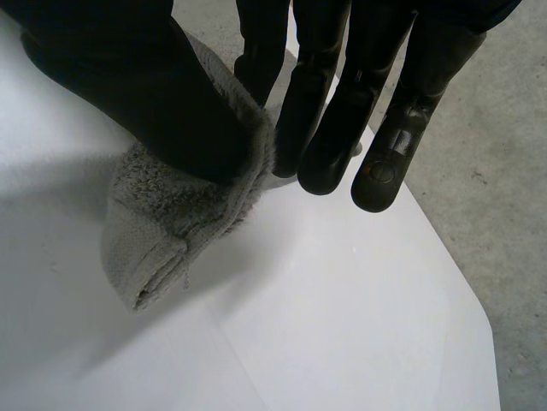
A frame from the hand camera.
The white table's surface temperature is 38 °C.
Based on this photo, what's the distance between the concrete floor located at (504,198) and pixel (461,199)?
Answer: about 6.4 centimeters
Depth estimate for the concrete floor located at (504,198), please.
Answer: about 55.4 centimeters
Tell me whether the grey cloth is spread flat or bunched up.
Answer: Folded and bunched up
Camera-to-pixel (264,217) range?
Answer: about 23.0 centimeters
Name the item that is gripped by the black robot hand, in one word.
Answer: Towel
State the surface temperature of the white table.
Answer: The white table's surface temperature is 38 °C.
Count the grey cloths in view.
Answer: There is one grey cloth.
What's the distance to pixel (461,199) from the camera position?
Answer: about 58.7 centimeters
